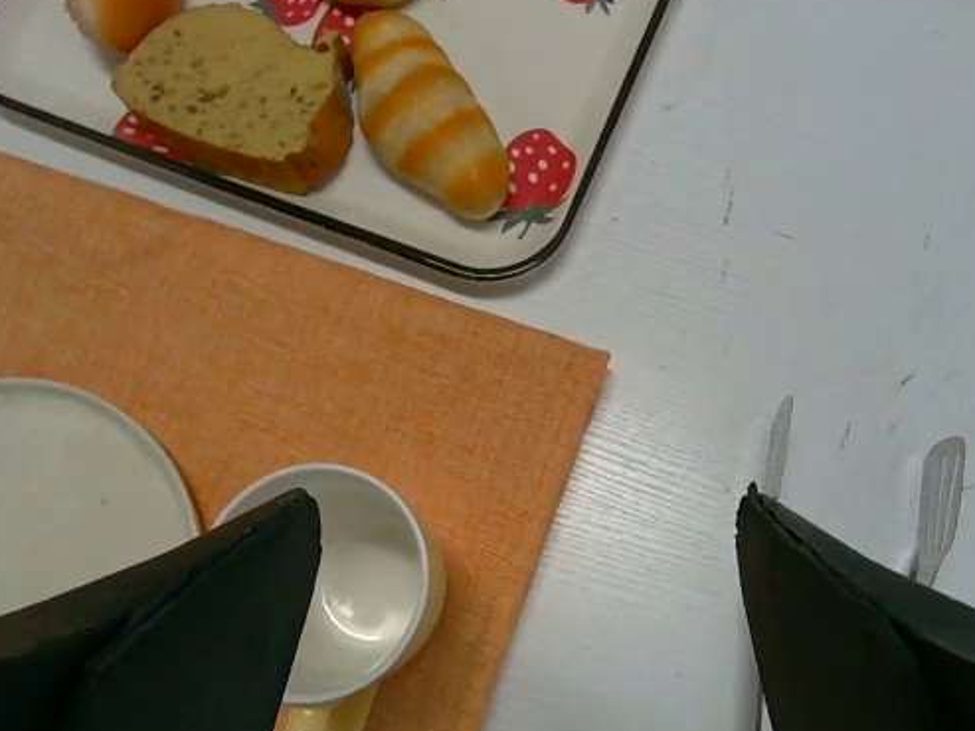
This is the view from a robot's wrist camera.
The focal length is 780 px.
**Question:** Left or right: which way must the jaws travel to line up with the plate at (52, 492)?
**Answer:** left

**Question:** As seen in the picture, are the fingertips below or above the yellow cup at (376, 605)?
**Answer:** above

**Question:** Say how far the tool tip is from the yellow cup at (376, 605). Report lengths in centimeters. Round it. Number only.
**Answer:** 15

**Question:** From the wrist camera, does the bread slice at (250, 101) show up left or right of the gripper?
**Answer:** left

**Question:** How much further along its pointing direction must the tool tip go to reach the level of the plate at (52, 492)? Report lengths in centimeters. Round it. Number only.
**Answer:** 12

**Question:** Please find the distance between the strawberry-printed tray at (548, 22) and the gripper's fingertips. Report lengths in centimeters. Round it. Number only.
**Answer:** 37

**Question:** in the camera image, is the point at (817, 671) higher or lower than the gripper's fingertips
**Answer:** lower

